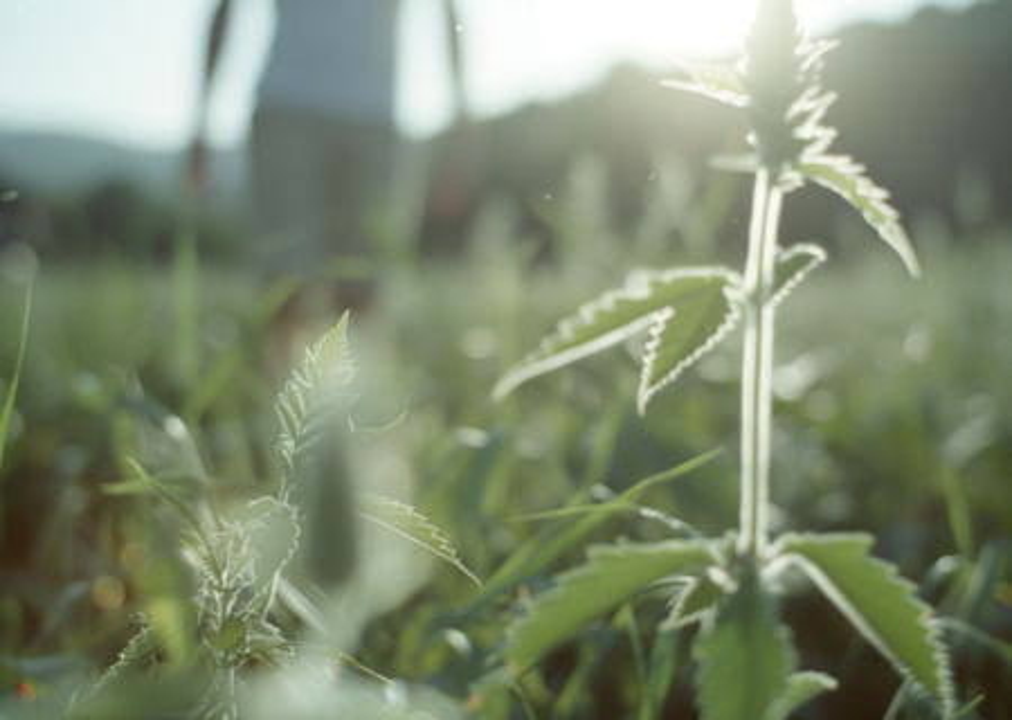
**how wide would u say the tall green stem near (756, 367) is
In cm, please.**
0.8 centimeters

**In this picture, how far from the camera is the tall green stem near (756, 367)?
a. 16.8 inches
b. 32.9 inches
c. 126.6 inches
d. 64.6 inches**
a

